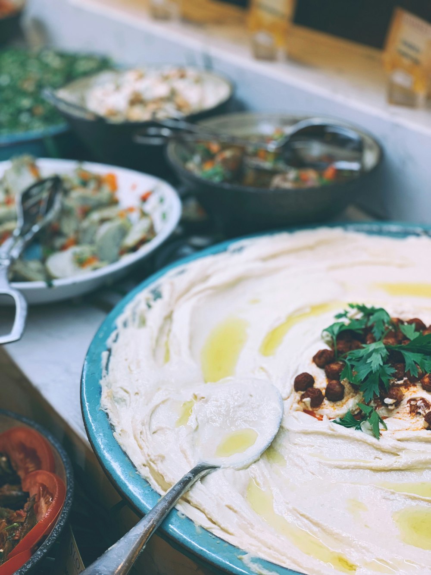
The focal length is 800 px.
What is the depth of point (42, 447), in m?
0.61
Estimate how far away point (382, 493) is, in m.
0.55
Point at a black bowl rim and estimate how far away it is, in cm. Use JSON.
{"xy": [253, 189], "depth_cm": 73.6}
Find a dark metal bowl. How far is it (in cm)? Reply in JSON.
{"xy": [271, 200], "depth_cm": 73.7}
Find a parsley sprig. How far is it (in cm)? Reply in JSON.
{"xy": [365, 417], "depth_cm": 58.4}
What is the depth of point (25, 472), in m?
0.62
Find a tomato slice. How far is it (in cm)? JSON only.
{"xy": [42, 507], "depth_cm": 58.7}
